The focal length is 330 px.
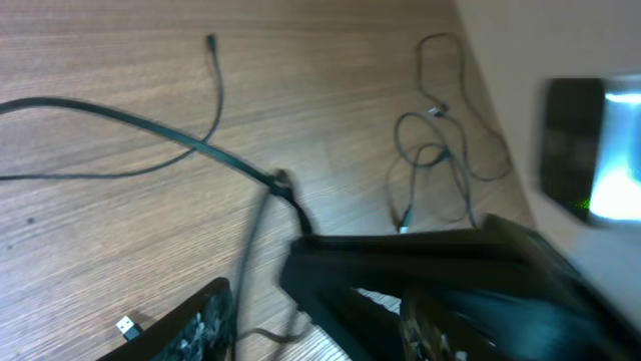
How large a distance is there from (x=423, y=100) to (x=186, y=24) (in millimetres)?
414

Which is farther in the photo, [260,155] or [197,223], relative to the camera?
[260,155]

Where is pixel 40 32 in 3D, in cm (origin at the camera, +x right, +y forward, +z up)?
(-27.8, 31.9, 14.7)

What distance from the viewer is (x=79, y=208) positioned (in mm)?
312

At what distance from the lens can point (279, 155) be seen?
433mm

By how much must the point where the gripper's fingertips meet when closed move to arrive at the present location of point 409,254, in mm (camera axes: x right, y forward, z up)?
(30, 13, 9)

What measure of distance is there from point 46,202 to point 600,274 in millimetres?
932

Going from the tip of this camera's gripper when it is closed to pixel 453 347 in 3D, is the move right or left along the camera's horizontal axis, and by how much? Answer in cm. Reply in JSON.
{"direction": "right", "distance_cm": 2.6}

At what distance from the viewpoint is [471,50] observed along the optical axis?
720 millimetres

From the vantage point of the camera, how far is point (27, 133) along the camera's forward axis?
30.1cm

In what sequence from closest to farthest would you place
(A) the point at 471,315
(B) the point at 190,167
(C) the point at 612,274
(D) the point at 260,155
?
(A) the point at 471,315 → (B) the point at 190,167 → (D) the point at 260,155 → (C) the point at 612,274

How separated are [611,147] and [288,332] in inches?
15.36

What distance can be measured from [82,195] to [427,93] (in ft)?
1.83

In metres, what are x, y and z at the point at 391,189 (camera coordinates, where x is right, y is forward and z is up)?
(0.113, 0.527, -0.013)

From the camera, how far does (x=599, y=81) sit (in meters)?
0.09

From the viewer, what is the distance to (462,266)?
0.321 feet

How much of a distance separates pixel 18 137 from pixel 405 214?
48.5cm

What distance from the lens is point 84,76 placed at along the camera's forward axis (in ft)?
1.09

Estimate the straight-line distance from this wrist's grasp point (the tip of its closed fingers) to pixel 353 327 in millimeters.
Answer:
26

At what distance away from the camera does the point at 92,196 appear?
320 millimetres

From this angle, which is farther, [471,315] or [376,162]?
[376,162]

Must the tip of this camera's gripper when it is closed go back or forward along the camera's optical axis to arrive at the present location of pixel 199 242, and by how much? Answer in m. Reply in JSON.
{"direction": "forward", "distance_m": 0.269}

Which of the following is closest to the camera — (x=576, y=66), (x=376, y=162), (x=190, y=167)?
(x=190, y=167)

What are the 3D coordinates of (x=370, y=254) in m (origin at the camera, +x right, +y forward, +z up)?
(0.016, 0.109, -0.024)

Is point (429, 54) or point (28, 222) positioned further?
point (429, 54)

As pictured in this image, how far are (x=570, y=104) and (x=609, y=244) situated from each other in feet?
2.47

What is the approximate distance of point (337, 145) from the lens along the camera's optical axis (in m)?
0.48
